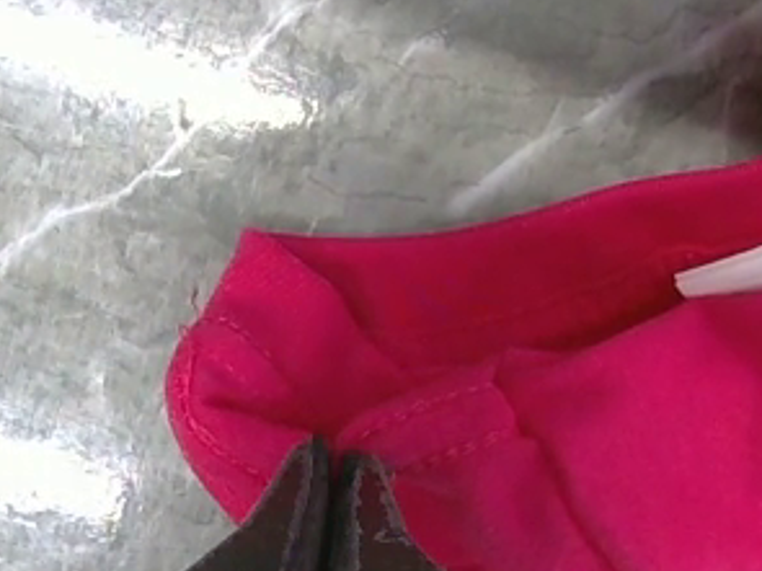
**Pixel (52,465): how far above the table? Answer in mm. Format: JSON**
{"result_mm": 0}

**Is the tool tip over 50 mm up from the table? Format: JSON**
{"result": false}

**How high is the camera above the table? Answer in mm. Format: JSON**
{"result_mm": 180}

